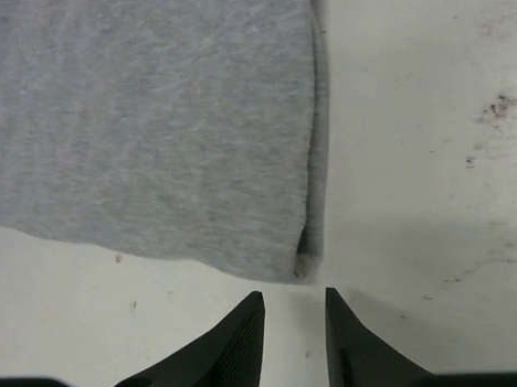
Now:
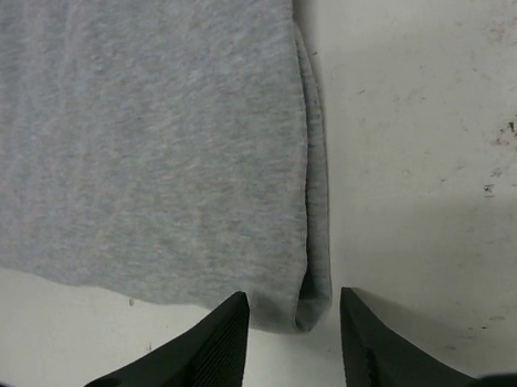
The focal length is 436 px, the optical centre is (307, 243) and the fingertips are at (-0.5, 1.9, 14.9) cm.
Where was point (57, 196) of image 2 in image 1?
[46, 152]
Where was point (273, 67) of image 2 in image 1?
[287, 40]
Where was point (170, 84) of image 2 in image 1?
[180, 48]
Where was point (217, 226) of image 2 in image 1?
[218, 184]
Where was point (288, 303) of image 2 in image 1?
[287, 253]
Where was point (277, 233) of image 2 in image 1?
[279, 191]
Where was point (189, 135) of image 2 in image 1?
[195, 98]
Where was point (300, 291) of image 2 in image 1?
[298, 243]
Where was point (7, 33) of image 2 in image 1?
out of view
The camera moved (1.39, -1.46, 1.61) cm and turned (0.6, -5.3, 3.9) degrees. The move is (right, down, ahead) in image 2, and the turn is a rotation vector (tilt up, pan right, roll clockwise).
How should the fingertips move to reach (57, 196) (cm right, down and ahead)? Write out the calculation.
In image 1: (46, 152)
Lens distortion: small
Without the rotation = (46, 152) rotated by (-0.6, 5.3, -3.9) degrees = (93, 177)
Shift in x = 93 - 57 = 36 px
Pixels from centre = 93 - 307 = -214 px
Depth = (focal length × move right - pixels from centre × move ahead) / shift = (436 × 1.39 - (-214) × 1.61) / 36 = (606.04 - (-344.54)) / 36 = 950.58 / 36 = 26.4 cm
Right of the camera ≈ -15.3 cm
Down from the camera ≈ -2.8 cm
From the fingertips = (right, down, depth) - fingertips = (-15.3, -2.8, 26.4) - (-0.5, 1.9, 14.9) = (-14.8, -4.7, 11.5) cm
Would the fingertips close on that exact spot? no
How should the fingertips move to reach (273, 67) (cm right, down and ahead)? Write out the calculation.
In image 1: (287, 40)
Lens distortion: small
Without the rotation = (287, 40) rotated by (-0.6, 5.3, -3.9) degrees = (314, 46)
Shift in x = 314 - 273 = 41 px
Pixels from centre = 314 - 307 = 7 px
Depth = (focal length × move right - pixels from centre × move ahead) / shift = (436 × 1.39 - 7 × 1.61) / 41 = (606.04 - 11.27) / 41 = 594.77 / 41 = 14.5 cm
Right of the camera = (x - centre x) × depth / focal length = (273 - 307) × 14.5 / 436 = -1.1 cm
Down from the camera = (y - centre y) × depth / focal length = (67 - 243) × 14.5 / 436 = -5.9 cm
From the fingertips = (right, down, depth) - fingertips = (-1.1, -5.9, 14.5) - (-0.5, 1.9, 14.9) = (-0.6, -7.8, -0.4) cm
Would the fingertips close on that exact spot? no
